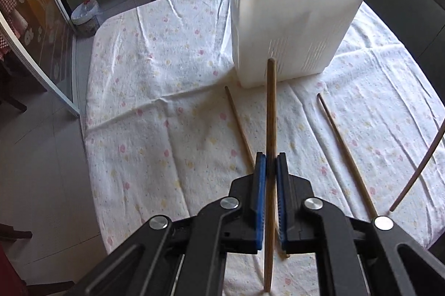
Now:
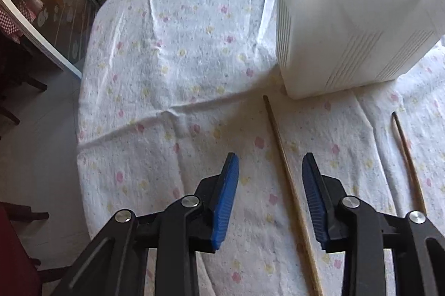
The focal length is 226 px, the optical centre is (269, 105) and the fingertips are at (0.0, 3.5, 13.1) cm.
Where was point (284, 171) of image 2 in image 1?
[241, 134]
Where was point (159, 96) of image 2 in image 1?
[153, 91]
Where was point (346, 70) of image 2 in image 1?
[277, 69]
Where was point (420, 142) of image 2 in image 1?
[343, 114]
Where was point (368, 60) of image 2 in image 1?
[290, 61]
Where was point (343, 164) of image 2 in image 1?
[281, 128]
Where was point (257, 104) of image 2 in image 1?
[221, 92]
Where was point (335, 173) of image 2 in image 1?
[276, 134]
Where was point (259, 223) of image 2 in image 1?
[225, 170]
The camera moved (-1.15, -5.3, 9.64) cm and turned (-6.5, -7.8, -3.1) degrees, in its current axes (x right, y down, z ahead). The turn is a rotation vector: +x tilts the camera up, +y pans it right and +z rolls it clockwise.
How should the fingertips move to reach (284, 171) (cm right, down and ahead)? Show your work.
In image 1: (241, 134)
Lens distortion: small
Without the rotation = (241, 134) rotated by (6.5, 7.8, 3.1) degrees = (271, 107)
Parallax in y = 107 − 171 = -64 px
Pixels from centre = 107 − 105 = 2 px
Depth = (focal length × move down − pixels from centre × move ahead) / parallax = (226 × (-5.3) − 2 × 9.64) / (-64) = (-1197.8 − 19.28) / (-64) = -1217.08 / (-64) = 19.0 cm
Right of the camera ≈ 1.3 cm
Down from the camera ≈ 5.8 cm
Offset = (right, down, depth) − fingertips = (1.3, 5.8, 19.0) − (0.0, 3.5, 13.1) = (1.3, 2.3, 5.9) cm
If I closed now, would that point be between the fingertips? no
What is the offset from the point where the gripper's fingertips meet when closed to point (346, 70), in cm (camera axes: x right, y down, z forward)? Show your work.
In image 1: (277, 69)
Lens distortion: too large to triangulate
Depth by eye ≈ 16.6 cm
Right of the camera ≈ 5.9 cm
Down from the camera ≈ -2.7 cm
Offset = (right, down, depth) − fingertips = (5.9, -2.7, 16.6) − (0.0, 3.5, 13.1) = (5.9, -6.2, 3.5) cm
If I closed now, would that point be between the fingertips? no
